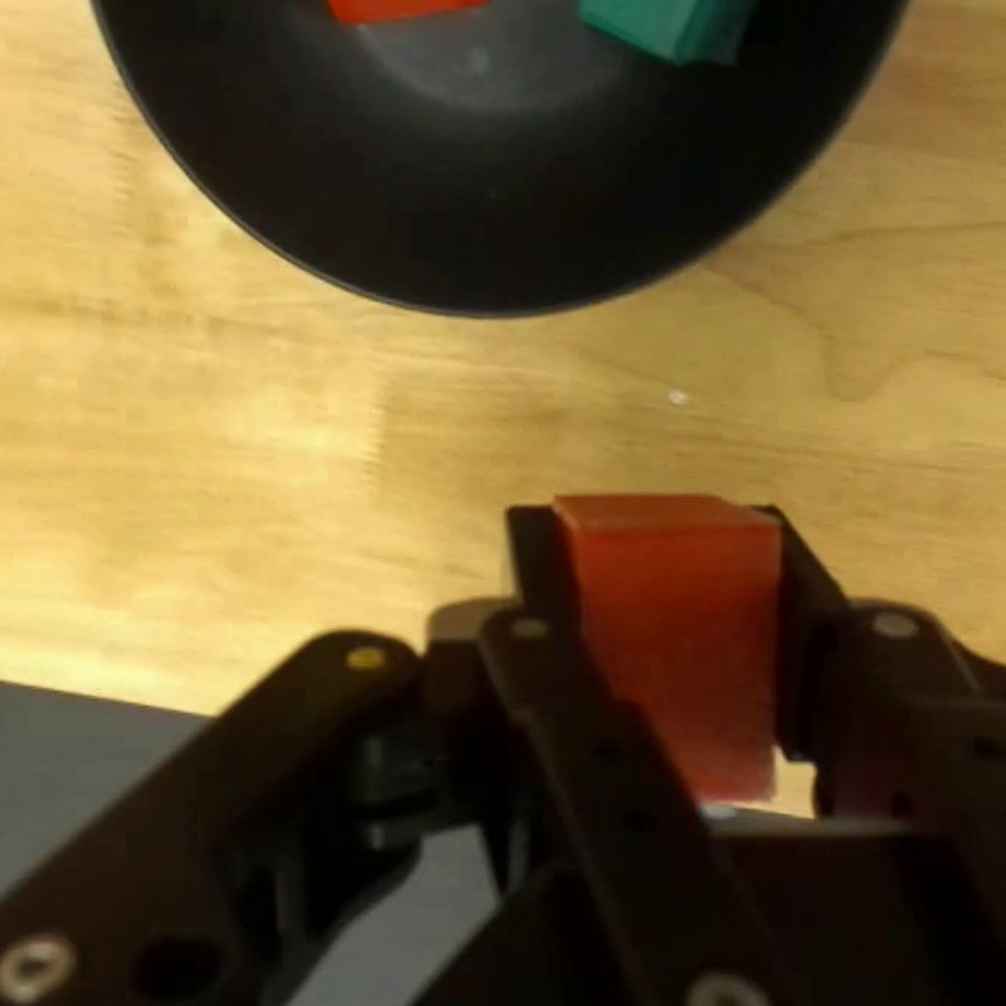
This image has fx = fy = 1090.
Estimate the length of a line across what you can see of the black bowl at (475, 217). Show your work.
Real size: about 14.6 cm
Edges: (157, 131), (836, 131)
Size in the image = 836 - 157 = 679 px
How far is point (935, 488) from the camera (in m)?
0.331
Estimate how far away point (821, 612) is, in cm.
13.5
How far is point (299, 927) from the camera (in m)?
0.104
